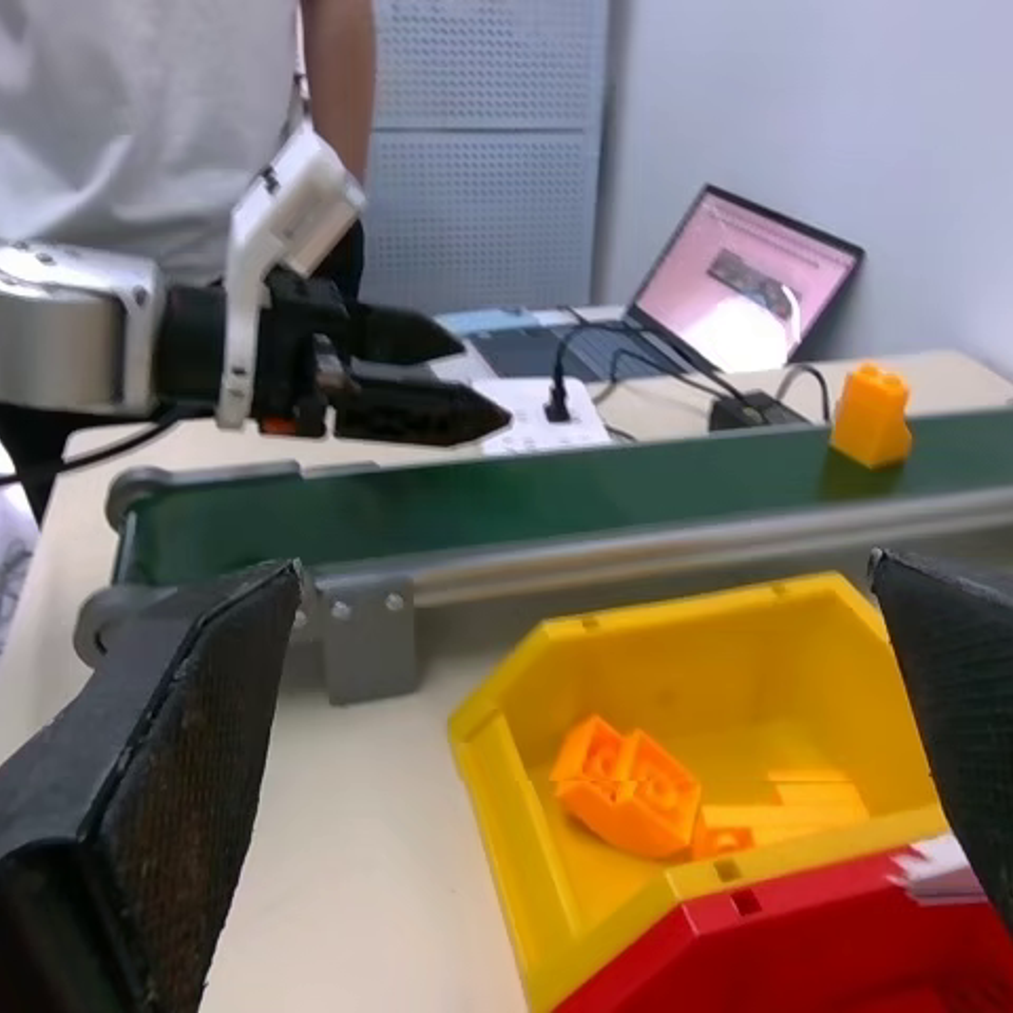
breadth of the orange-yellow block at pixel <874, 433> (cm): 4
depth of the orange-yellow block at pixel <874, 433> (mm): 447
